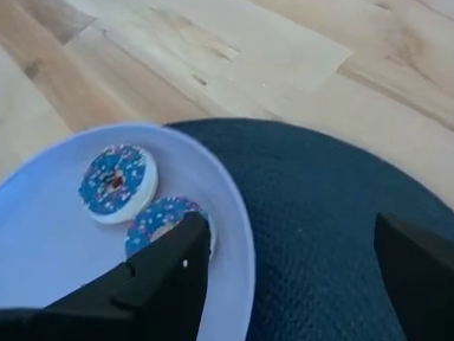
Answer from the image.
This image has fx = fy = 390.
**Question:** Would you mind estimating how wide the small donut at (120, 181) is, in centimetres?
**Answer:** 4.8 centimetres

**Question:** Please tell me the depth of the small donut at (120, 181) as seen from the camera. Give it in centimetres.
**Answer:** 22.4 centimetres

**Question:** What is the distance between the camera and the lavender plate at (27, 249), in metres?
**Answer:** 0.237 metres

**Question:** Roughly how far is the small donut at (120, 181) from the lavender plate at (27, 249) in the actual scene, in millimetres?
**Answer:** 77 millimetres

